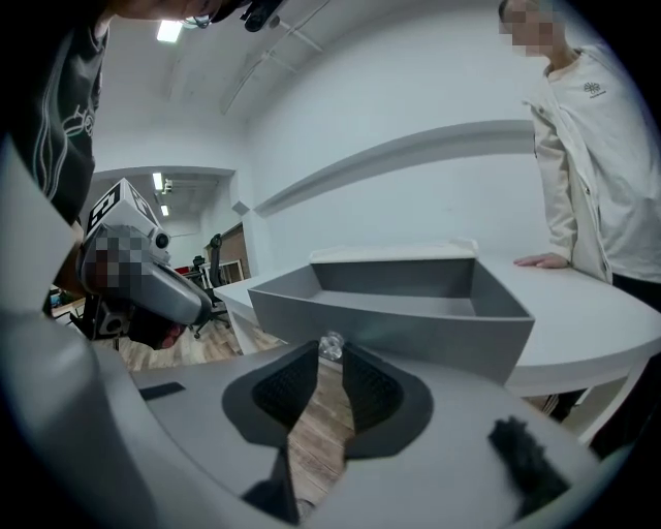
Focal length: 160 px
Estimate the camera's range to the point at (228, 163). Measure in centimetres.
183.6 cm
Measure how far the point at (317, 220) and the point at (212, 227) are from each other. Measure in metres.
4.331 m
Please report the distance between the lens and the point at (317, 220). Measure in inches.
62.6 in
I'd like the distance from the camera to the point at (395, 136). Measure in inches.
32.6 in
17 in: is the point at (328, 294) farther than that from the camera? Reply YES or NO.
NO
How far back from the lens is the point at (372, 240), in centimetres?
125.9 cm
